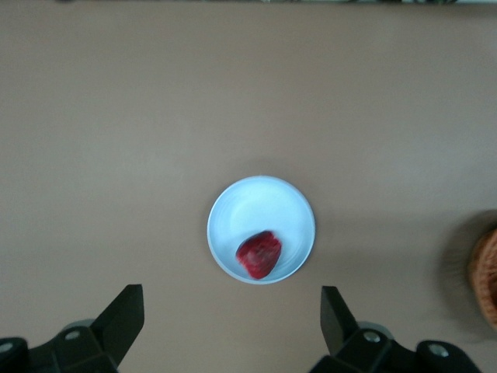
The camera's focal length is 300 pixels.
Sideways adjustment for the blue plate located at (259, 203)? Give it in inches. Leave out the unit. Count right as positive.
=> 1.0
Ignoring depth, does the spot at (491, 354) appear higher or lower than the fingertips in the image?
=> lower
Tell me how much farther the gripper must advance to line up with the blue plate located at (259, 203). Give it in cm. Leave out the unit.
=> 41.7
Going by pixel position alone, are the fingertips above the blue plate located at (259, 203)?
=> no
